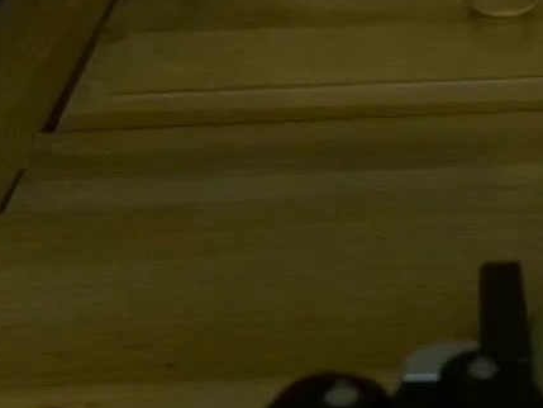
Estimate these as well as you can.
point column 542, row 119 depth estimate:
49cm
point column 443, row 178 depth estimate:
47cm
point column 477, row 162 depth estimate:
47cm
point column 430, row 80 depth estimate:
54cm
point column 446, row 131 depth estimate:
50cm
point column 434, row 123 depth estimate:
51cm
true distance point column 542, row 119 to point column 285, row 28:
19cm
